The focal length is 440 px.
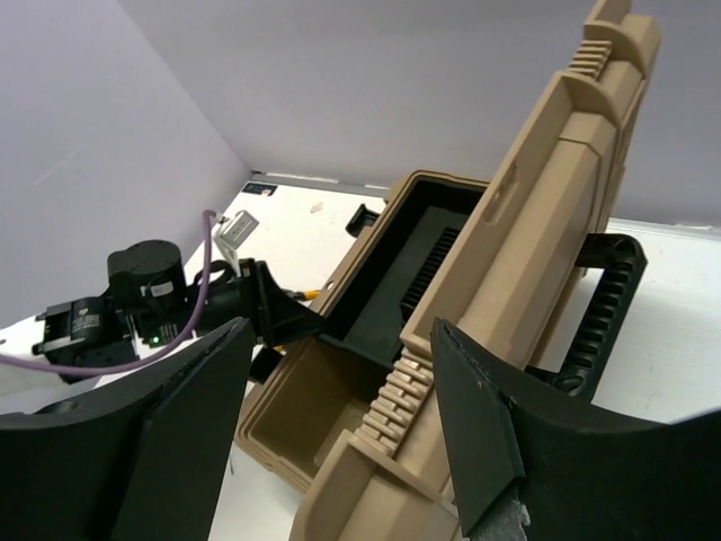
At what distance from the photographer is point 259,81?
836 mm

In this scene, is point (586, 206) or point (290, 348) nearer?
point (586, 206)

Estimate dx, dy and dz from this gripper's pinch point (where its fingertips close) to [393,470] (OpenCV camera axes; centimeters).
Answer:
(2.1, 7.2, 5.1)

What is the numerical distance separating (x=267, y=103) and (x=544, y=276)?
769 millimetres

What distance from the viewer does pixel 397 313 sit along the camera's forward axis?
0.578 meters

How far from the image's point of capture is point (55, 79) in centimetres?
78.4

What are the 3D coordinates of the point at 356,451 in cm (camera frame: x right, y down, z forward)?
(-0.2, 8.3, 21.0)

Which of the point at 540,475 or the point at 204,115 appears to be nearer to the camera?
the point at 540,475

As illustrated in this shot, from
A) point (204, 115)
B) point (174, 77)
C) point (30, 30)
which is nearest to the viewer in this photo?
point (30, 30)

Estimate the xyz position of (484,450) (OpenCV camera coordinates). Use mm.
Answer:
(25, 35, 89)

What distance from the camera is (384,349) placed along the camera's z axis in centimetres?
55.6

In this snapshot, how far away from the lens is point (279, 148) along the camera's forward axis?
3.292ft

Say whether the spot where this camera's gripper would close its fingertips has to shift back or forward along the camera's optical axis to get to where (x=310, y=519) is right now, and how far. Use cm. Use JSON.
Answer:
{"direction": "forward", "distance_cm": 5.1}

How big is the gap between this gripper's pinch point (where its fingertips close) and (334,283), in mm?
438

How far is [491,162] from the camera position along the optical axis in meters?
0.723

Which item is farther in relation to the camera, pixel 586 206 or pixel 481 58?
pixel 481 58

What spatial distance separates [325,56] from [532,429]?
0.739 meters

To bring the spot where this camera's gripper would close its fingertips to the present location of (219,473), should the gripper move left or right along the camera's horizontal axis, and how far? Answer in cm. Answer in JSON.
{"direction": "left", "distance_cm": 3.1}

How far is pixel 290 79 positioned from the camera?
78.6 cm

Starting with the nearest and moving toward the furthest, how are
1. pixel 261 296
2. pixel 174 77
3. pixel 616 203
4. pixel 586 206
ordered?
pixel 586 206, pixel 261 296, pixel 616 203, pixel 174 77

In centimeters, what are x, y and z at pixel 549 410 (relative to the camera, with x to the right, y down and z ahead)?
(3.1, 2.2, 7.3)

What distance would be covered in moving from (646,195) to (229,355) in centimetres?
68.8

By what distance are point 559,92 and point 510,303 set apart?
0.475 feet

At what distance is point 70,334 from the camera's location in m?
0.426

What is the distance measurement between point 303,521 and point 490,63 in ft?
1.858

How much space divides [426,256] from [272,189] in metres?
0.581

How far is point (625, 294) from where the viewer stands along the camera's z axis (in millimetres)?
309
